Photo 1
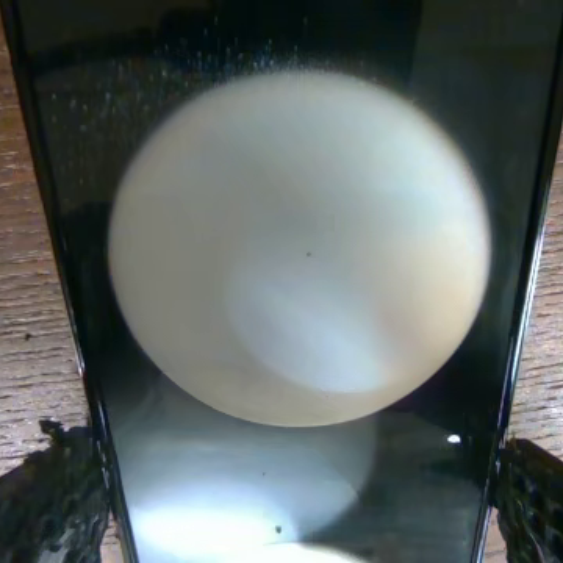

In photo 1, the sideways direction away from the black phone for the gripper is left.
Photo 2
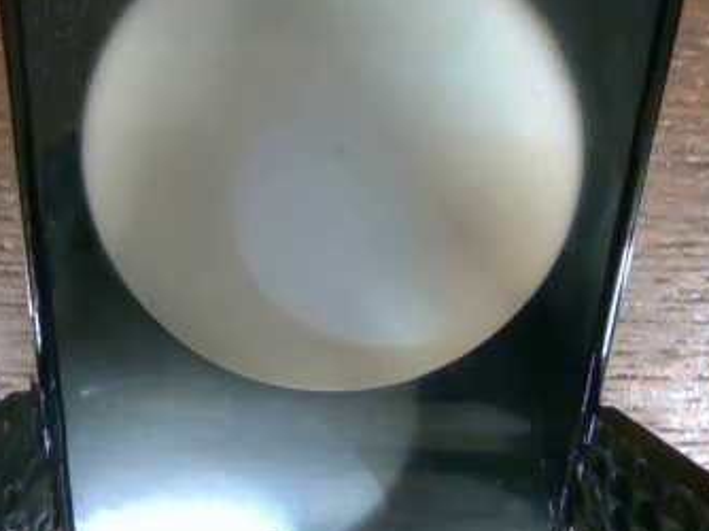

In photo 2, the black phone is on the left.
